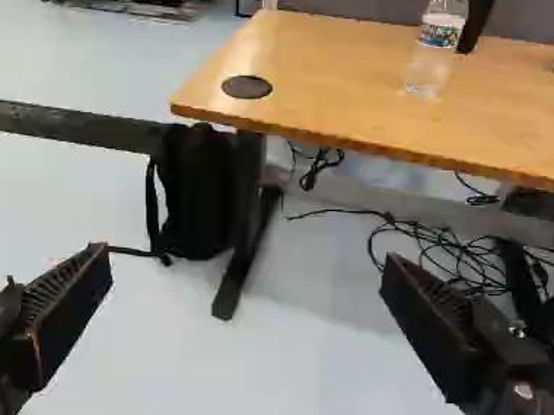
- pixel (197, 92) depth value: 61.6 centimeters
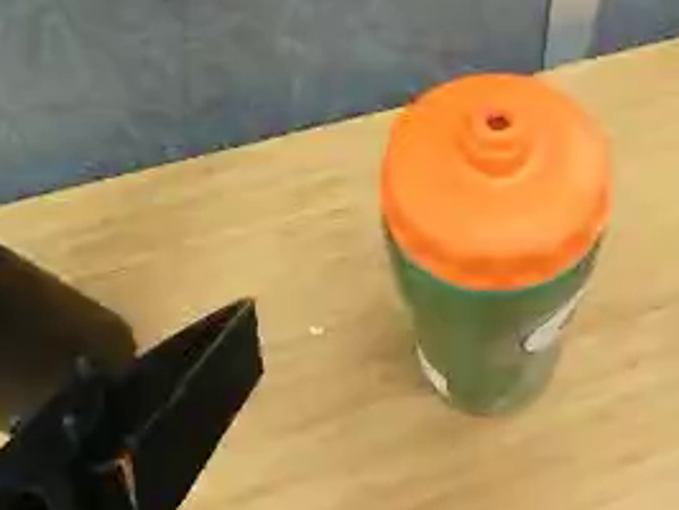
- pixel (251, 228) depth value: 42.0 centimeters
